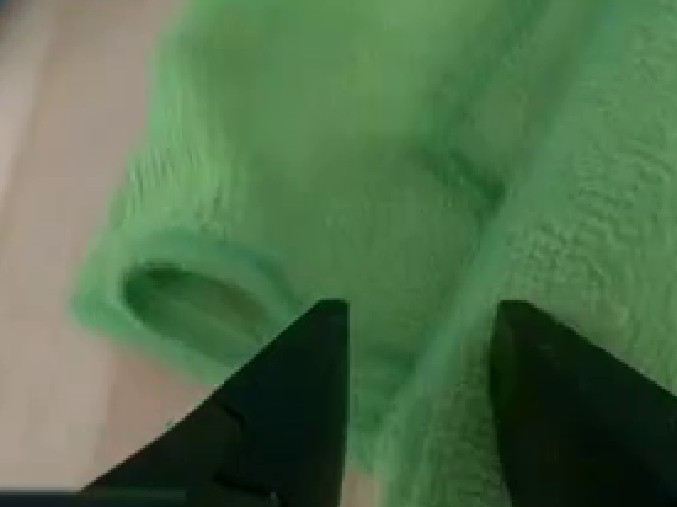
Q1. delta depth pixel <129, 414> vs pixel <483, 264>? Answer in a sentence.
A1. The gap is 3.7 cm.

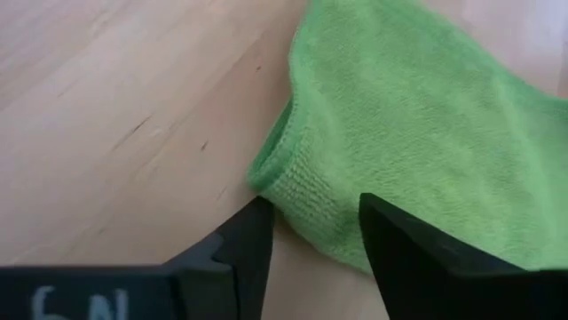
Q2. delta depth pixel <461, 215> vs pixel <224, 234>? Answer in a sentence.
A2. The gap is 6.7 cm.

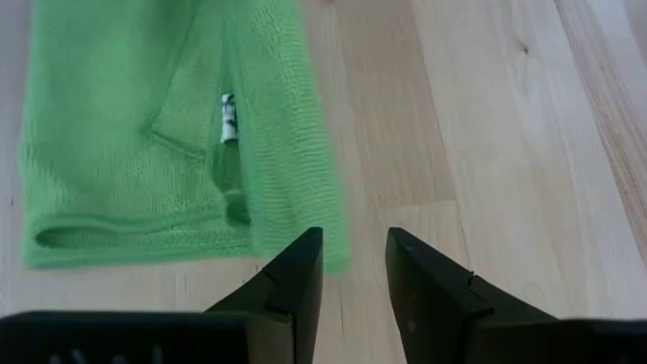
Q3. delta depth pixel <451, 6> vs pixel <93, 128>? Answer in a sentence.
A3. The gap is 4.8 cm.

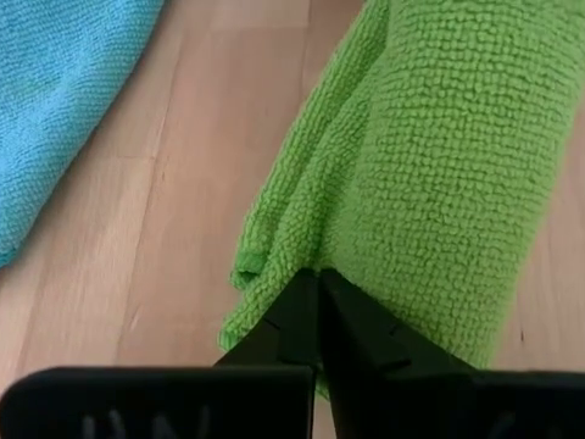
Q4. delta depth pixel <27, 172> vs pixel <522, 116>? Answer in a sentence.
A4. The gap is 3.3 cm.

